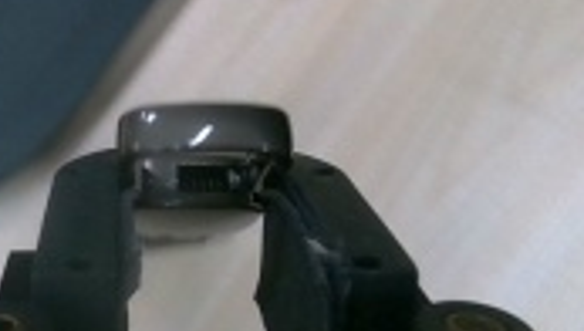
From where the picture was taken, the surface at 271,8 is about 9.5 in away.
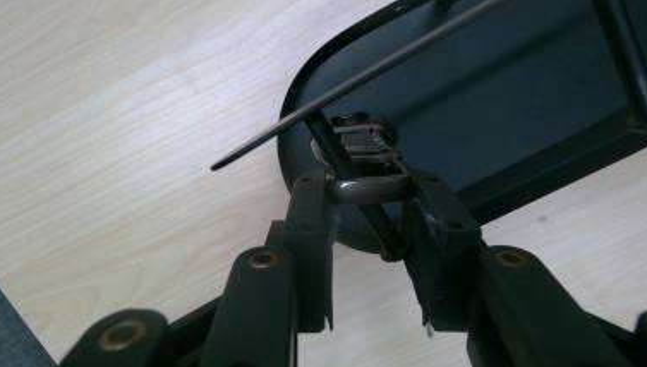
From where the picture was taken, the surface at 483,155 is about 10.4 in away.
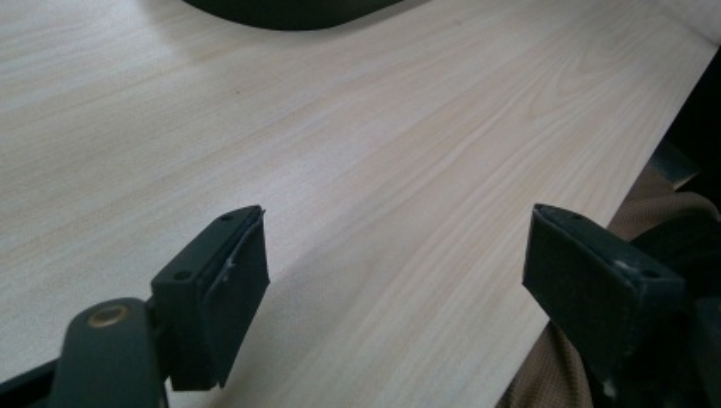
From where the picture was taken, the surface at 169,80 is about 6.3 in away.
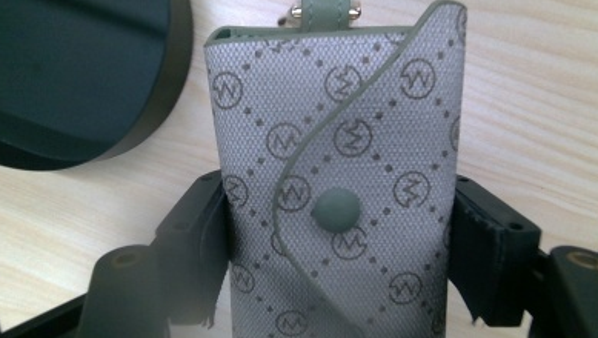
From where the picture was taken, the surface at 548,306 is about 2.4 in away.
